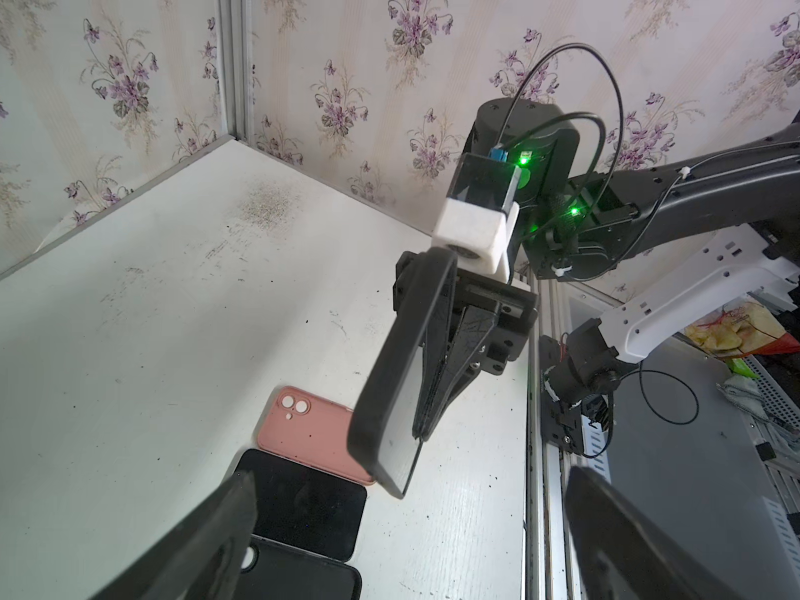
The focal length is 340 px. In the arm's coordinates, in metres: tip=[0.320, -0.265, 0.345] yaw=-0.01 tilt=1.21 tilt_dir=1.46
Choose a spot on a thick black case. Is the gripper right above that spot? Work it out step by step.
Thick black case: at (401, 343)
Spot straight below the gripper: (316, 585)
Error right in the image ≈ -0.008 m (measured in the arm's xy plane; from this camera angle, the point appears right of the landing spot)
Error up in the image ≈ 0.034 m
Image right, in the arm's axes = (cos(yaw), sin(yaw)) = (cos(-0.01), sin(-0.01)) = (1.000, -0.010)
Image up, in the arm's axes = (-sin(yaw), cos(yaw)) = (0.010, 1.000)
Move = error right * image right + error up * image up = -0.008 * (1.000, -0.010) + 0.034 * (0.010, 1.000) = (-0.008, 0.034) m
New position = tip + move = (0.320, -0.265) + (-0.008, 0.034) = (0.312, -0.231) m
Length of the move = sqrt((-0.008)^2 + 0.034^2) = 0.035 m
Lined up (within 0.02 m)? 0.035 >= 0.02, so no
